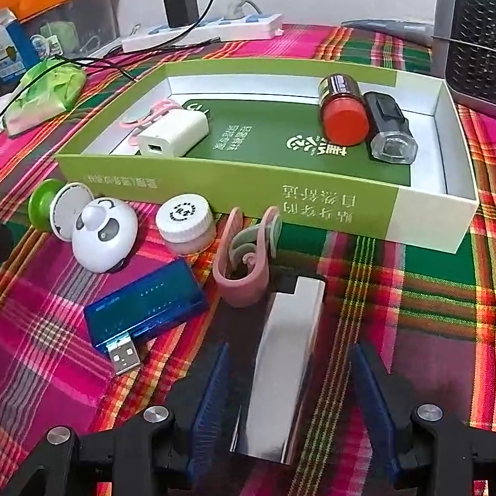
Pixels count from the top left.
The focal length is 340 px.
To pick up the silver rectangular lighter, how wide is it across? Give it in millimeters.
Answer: 19 mm
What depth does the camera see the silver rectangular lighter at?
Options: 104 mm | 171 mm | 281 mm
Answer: 104 mm
